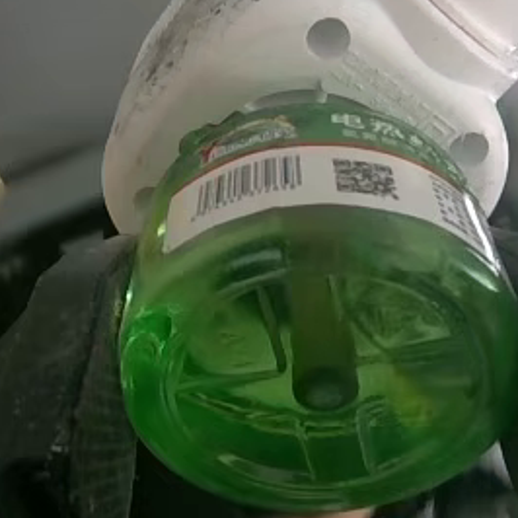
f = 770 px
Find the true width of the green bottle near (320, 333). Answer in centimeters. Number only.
3.8

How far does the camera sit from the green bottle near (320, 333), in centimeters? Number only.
7.7

